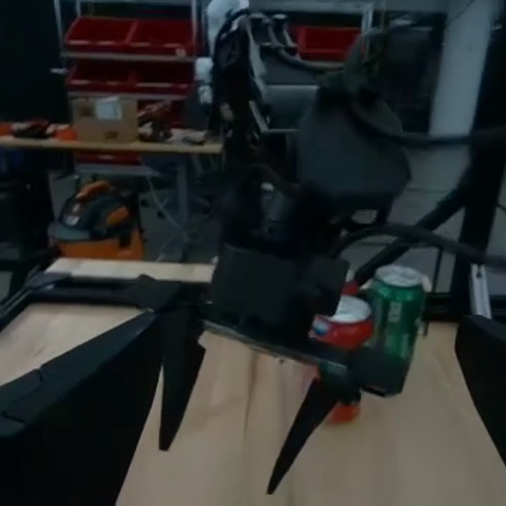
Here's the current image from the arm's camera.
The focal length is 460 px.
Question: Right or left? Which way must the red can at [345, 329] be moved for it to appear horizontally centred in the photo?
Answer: left

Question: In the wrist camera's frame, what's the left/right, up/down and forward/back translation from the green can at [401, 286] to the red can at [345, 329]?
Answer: 7.5 centimeters to the left; 3.6 centimeters down; 7.8 centimeters back

